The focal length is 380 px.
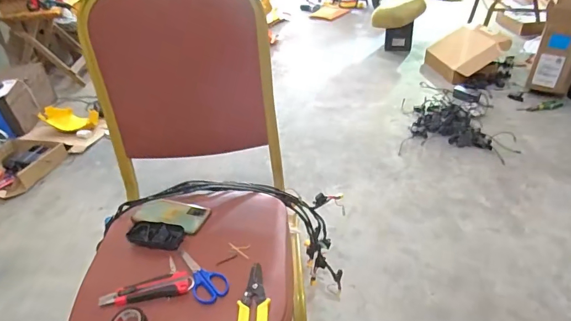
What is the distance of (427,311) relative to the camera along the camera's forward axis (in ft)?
3.453

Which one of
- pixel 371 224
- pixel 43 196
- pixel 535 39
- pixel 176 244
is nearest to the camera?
pixel 176 244

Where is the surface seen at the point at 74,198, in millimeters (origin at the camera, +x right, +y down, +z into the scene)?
(-872, 156, 1581)

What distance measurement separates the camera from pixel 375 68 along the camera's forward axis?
2.298 metres

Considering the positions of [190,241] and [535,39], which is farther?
[535,39]

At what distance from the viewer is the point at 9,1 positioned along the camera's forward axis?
2087mm

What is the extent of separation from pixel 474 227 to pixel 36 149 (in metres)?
1.882

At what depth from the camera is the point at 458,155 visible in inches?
61.22

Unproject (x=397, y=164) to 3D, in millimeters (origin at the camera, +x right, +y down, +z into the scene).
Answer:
(454, 17, 1547)

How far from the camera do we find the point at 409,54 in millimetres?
2313

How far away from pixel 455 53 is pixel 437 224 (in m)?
1.187

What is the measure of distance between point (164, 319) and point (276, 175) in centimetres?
41.3

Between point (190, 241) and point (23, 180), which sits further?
point (23, 180)

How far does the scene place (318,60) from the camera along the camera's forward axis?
2.465 metres

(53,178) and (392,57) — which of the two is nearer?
(53,178)

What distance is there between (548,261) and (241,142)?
3.236ft

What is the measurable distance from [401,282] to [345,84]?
137.9 centimetres

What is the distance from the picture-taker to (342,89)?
219.4cm

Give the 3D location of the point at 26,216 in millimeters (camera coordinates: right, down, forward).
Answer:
(-1020, 221, 1510)

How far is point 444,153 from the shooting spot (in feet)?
5.180

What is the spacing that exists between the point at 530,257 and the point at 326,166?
752mm

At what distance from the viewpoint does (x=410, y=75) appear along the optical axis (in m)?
2.151

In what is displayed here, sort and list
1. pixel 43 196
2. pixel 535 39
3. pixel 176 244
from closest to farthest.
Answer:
pixel 176 244 → pixel 43 196 → pixel 535 39
